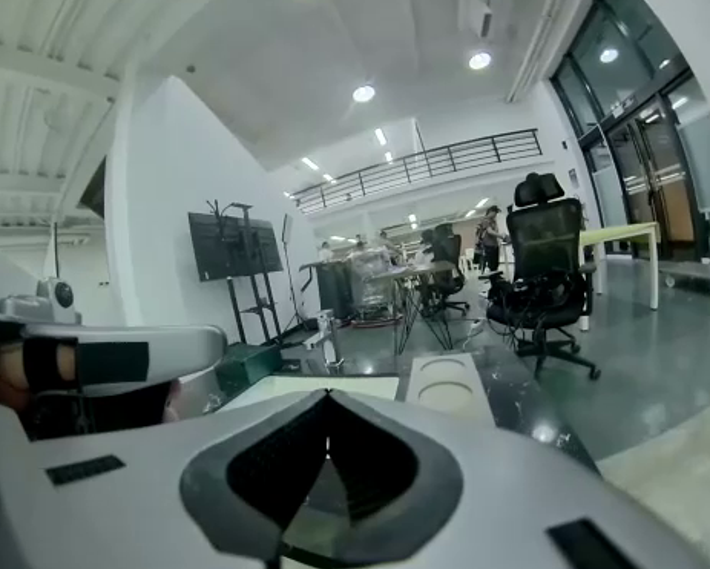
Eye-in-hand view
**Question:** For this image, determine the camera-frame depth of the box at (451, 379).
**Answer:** about 0.36 m

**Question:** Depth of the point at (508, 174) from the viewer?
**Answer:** about 4.60 m

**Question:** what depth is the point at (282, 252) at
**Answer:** about 3.13 m

